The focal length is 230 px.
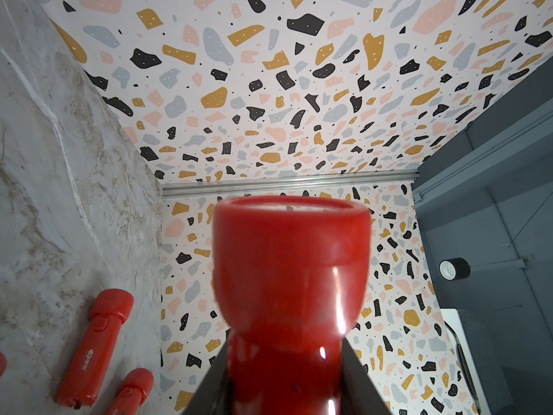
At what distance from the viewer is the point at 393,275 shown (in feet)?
2.720

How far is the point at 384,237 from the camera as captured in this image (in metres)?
0.865

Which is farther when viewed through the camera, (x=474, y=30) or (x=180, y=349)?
(x=180, y=349)

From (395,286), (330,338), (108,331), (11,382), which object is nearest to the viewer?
(330,338)

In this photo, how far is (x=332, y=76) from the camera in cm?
48.2

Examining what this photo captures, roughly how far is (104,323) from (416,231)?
987 millimetres

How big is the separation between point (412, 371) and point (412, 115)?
0.748 m

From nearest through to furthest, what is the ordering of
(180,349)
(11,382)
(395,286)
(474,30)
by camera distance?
(11,382)
(474,30)
(180,349)
(395,286)

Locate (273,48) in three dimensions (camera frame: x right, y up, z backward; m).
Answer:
(-0.003, 0.255, -0.411)

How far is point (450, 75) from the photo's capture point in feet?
1.750

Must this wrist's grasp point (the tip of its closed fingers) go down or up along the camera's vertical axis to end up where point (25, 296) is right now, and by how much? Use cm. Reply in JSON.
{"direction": "down", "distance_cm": 2.5}

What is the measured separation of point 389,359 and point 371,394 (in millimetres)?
856

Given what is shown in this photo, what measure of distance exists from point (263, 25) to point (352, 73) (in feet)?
0.678

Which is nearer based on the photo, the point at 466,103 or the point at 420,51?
the point at 420,51

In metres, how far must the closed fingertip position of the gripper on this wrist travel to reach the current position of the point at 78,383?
0.288

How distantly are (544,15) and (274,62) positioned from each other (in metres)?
0.510

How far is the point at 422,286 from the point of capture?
2.753ft

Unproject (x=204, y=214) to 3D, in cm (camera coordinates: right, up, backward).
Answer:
(-23.3, -2.5, -75.9)

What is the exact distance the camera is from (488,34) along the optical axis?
1.474 feet

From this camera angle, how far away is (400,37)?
1.401 feet

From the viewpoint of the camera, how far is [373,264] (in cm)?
82.5

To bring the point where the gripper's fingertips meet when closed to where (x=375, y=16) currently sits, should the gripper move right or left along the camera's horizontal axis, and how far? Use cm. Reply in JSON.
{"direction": "right", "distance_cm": 16.1}

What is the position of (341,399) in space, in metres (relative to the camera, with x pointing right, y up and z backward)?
(0.021, -0.059, -0.073)

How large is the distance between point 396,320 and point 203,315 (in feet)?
2.094

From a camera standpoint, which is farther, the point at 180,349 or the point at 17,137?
the point at 180,349

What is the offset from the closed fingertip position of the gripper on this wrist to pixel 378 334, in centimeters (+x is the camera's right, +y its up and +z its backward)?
(33.8, -34.4, -65.5)

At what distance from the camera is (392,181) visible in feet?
3.042
